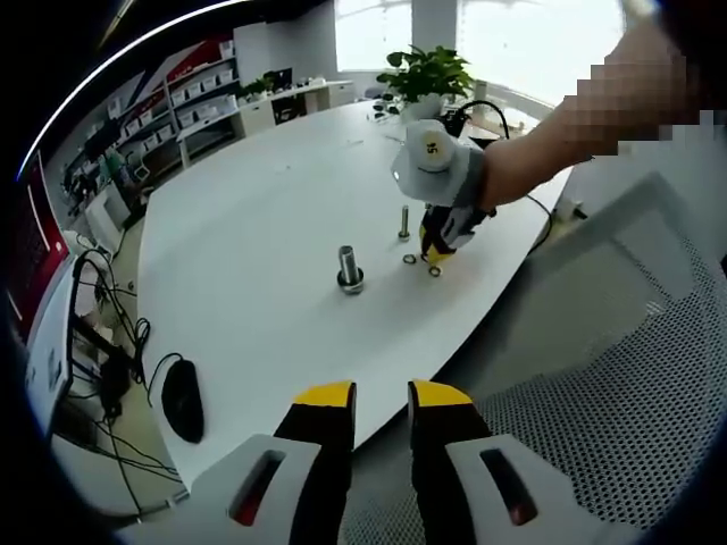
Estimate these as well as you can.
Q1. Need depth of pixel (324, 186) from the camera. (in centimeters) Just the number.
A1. 49.2

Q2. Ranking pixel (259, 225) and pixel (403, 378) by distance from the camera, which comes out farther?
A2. pixel (259, 225)

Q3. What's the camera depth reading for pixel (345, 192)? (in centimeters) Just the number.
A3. 47.3

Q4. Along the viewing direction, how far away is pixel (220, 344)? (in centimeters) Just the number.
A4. 26.6

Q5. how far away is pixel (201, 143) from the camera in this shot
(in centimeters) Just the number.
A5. 337.6

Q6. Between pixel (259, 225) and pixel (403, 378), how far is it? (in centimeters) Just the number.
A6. 37.5

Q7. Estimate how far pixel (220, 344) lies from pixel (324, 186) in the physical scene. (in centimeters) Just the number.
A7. 37.8

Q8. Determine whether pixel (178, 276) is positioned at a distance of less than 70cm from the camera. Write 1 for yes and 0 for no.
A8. 1

